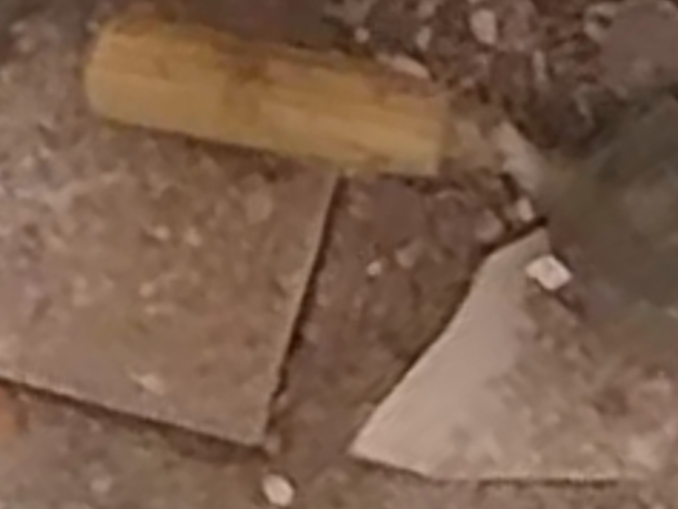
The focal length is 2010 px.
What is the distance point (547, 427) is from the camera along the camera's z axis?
0.61m

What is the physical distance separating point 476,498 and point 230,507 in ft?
0.25

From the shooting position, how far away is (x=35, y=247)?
2.033 feet

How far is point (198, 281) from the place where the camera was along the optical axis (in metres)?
0.62

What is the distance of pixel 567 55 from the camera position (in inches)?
25.14

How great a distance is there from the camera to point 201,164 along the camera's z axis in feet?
2.07

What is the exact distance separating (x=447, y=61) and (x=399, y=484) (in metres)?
0.14

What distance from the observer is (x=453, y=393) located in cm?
60.5

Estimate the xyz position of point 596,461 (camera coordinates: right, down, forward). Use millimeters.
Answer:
(77, 62, 606)

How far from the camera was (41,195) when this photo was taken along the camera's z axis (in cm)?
62.4

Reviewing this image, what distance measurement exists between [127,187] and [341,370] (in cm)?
8.8

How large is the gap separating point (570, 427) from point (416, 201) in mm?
87

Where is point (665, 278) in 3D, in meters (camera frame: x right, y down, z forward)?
(0.098, 0.007, 0.600)

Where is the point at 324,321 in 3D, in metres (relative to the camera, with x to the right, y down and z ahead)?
(-0.004, 0.021, 0.632)

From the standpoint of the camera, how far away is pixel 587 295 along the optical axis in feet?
1.98

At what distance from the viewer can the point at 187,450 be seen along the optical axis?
62.8cm
